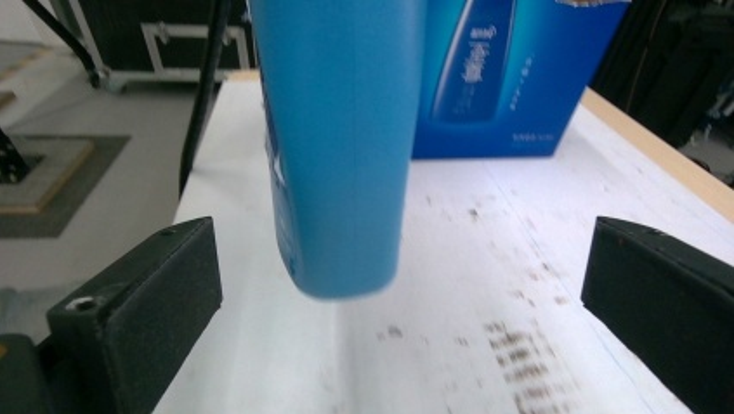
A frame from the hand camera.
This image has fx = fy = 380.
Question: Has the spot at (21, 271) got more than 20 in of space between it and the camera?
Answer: Yes

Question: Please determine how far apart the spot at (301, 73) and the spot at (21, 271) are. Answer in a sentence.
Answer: It comes to 52.9 in.

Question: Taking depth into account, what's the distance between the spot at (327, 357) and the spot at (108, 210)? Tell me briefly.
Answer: Somewhere around 51.1 in.

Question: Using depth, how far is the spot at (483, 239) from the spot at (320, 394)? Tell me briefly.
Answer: Somewhere around 7.0 in.

